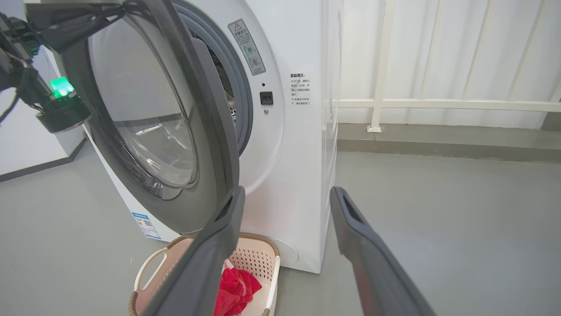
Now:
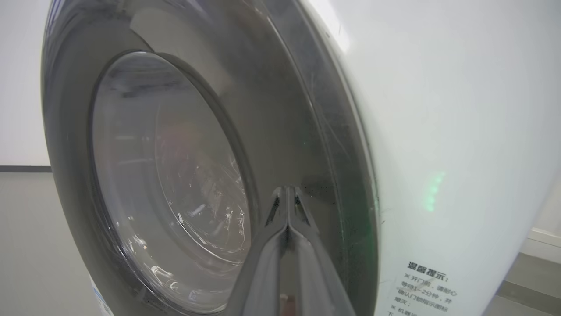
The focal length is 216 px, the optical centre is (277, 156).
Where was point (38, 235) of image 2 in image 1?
[48, 218]
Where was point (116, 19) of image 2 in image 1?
out of view
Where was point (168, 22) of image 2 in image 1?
out of view
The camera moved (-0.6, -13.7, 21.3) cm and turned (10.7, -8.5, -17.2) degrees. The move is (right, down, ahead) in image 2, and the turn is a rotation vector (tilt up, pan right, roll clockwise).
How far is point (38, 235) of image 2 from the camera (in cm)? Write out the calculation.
Same point in image 1: (48, 218)
Lens distortion: too large to triangulate
Estimated depth ≈ 74.9 cm
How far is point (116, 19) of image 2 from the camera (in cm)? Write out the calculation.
Same point in image 1: out of view, so can't triangulate
Estimated depth ≈ 16.1 cm
